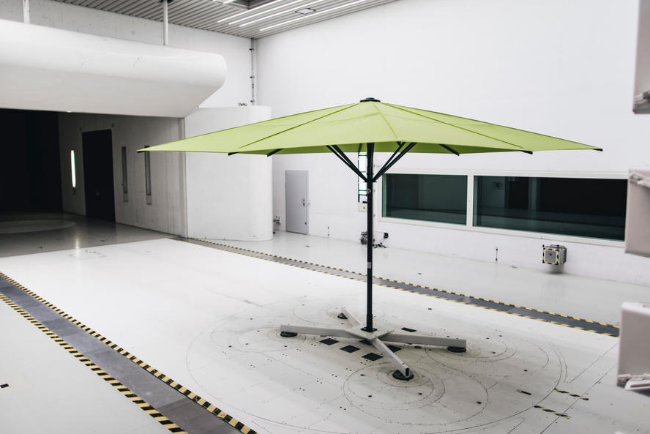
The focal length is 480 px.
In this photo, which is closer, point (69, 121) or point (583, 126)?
point (583, 126)

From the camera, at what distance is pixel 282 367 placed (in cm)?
516

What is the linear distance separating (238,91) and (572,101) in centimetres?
980

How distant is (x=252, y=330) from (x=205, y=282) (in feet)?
8.99

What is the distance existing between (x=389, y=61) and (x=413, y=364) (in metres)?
8.43

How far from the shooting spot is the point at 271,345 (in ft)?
18.9

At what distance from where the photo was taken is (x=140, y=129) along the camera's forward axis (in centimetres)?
1466

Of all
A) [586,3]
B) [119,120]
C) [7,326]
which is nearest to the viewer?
[7,326]

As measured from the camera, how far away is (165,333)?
20.3ft

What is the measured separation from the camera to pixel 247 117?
1276 centimetres

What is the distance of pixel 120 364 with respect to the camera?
17.4 feet

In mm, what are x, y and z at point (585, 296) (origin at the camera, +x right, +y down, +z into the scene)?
(4209, 1278, 7775)

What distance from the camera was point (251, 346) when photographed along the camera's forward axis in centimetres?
574

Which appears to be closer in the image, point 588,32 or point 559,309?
point 559,309

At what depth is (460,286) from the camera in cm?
838

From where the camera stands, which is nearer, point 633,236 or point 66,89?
point 633,236

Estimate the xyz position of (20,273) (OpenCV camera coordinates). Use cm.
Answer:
(-587, 109, 936)

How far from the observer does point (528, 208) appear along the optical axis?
10.0 metres

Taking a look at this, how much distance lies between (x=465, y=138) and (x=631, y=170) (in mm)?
1984

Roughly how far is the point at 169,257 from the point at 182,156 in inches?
139

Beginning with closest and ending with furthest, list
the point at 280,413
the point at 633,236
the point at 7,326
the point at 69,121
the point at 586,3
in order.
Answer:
the point at 633,236, the point at 280,413, the point at 7,326, the point at 586,3, the point at 69,121

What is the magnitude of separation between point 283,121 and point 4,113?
72.7 ft

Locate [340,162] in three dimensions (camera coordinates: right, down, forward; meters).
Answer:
(0.41, -1.47, 13.10)
